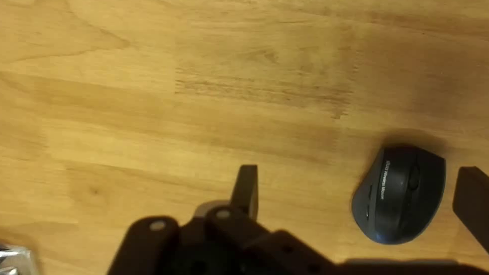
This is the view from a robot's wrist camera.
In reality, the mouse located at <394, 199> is 6.6 cm wide.
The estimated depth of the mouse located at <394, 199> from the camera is 29.8 cm.
